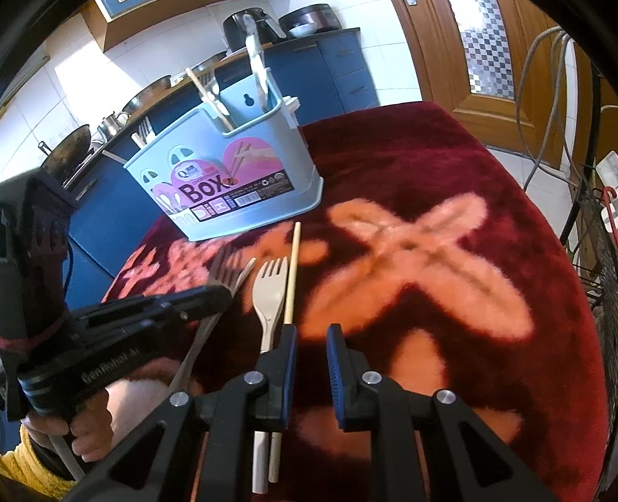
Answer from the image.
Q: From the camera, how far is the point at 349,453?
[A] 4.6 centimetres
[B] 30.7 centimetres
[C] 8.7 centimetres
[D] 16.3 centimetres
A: C
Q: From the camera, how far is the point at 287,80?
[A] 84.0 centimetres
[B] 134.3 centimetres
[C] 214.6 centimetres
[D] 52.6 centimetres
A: A
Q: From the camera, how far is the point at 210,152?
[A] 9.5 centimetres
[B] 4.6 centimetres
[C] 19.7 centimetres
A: C
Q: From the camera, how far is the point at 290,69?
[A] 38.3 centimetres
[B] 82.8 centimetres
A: B
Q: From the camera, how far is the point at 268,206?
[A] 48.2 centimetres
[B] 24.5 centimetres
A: B
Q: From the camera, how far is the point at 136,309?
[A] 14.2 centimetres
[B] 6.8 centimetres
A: A
